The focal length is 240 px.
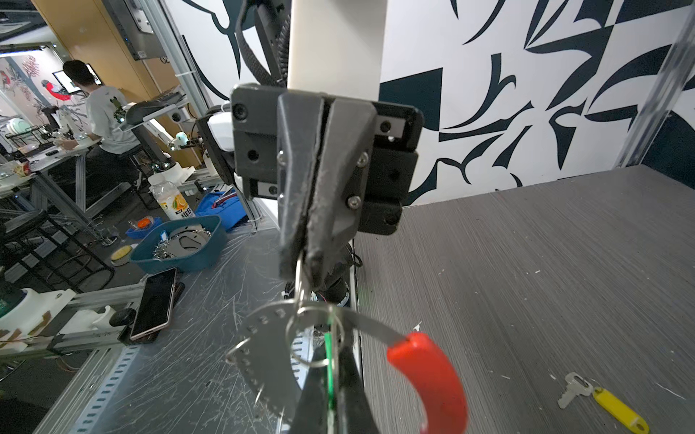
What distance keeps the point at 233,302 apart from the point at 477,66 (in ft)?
2.400

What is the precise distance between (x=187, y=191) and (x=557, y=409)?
1273 mm

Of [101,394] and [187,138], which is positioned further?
[187,138]

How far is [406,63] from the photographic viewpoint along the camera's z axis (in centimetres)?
53.5

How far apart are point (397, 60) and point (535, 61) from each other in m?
0.301

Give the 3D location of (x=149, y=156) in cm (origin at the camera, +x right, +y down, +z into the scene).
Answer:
(-80.5, -26.3, 107.8)

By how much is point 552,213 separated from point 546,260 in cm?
14.5

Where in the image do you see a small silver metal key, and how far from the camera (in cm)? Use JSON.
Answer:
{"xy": [572, 388], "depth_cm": 31.6}

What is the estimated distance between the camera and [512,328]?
385 mm

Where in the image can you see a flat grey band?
[370,323]

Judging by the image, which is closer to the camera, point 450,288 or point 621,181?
point 450,288

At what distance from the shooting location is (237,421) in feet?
1.217

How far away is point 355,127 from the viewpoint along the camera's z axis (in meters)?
0.098

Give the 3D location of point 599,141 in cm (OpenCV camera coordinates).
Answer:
(68.5, -18.8, 62.1)

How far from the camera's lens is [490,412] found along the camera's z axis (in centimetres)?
31.8

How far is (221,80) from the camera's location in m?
0.556

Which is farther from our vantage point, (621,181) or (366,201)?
(621,181)

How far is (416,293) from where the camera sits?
469 mm

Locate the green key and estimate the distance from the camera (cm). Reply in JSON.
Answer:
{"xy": [329, 375], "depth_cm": 7.6}

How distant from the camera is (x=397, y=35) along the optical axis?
50.6cm

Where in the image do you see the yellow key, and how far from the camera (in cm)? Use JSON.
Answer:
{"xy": [616, 409], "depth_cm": 29.1}
